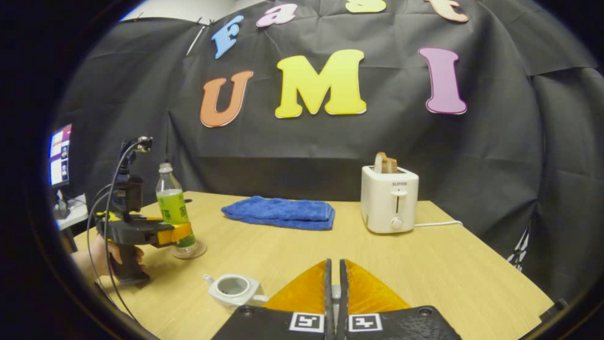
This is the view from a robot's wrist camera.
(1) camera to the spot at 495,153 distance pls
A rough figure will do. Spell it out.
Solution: Four hundred seventeen millimetres
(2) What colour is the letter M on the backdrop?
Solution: The letter M is yellow.
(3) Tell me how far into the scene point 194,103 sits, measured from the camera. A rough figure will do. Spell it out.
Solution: Eight hundred seventy-seven millimetres
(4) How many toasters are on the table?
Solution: Just one.
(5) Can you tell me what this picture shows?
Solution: A gripper reaches over a wooden table holding a toaster, a folded cloth, a bottle and a small pale container, with colourful letters on a black backdrop behind and a hand holding another device at the left.
